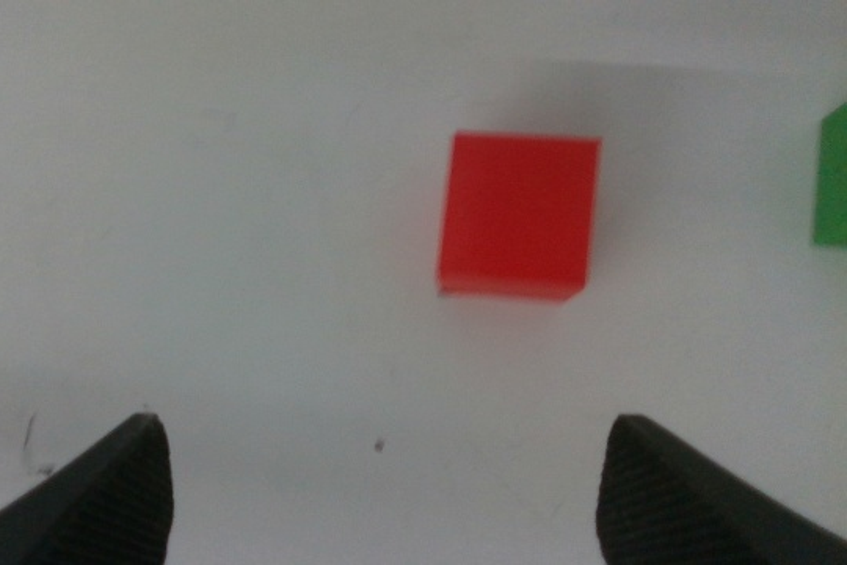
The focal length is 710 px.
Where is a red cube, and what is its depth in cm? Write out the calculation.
Pixel: (518, 212)
Edges: (442, 211), (592, 221)
Span in the image = sqrt((592 - 442)**2 + (221 - 211)**2) = 150 px
Actual span ~ 5.0 cm
Depth = focal length * actual span / span in the image = 710 * 5.0 / 150 = 23.7 cm
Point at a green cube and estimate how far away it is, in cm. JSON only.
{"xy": [833, 178], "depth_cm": 26.5}
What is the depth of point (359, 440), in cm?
28.8
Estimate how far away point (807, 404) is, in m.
0.27
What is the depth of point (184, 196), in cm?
30.8
